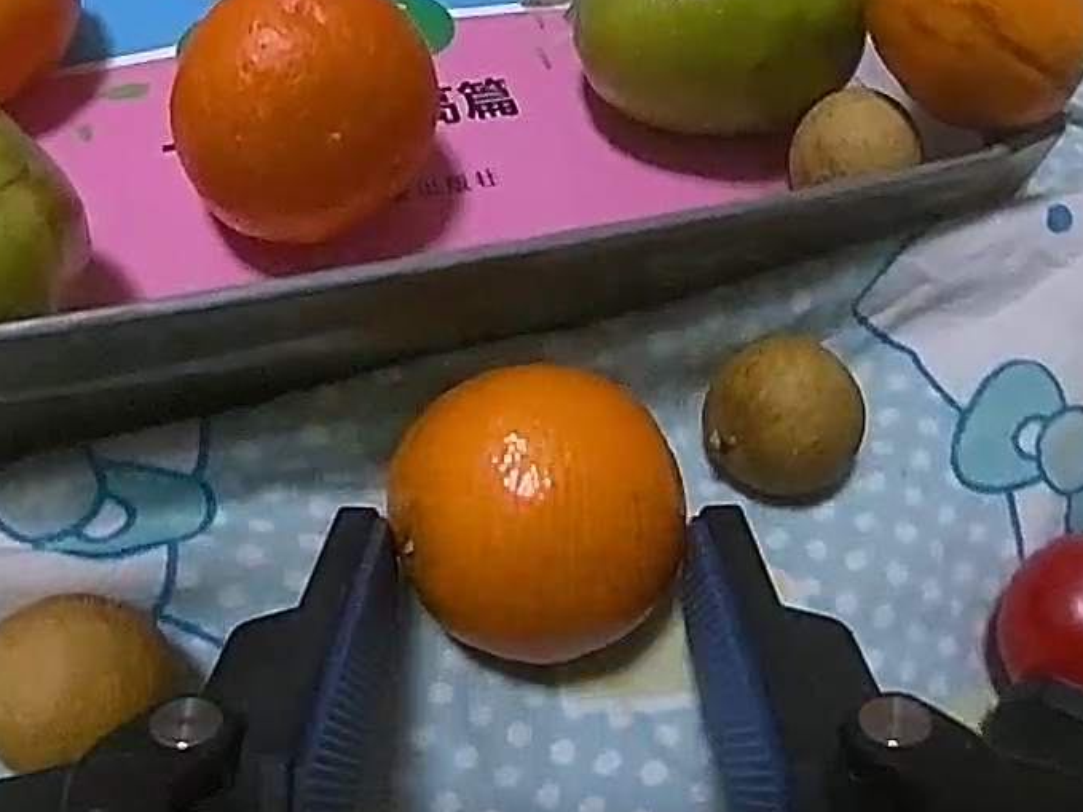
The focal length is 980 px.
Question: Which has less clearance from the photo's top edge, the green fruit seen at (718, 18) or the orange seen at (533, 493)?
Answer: The green fruit.

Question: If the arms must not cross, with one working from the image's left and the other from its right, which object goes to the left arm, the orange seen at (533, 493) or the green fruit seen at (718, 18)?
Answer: The orange.

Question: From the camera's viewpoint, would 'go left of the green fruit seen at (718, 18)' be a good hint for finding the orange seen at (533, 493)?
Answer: Yes.

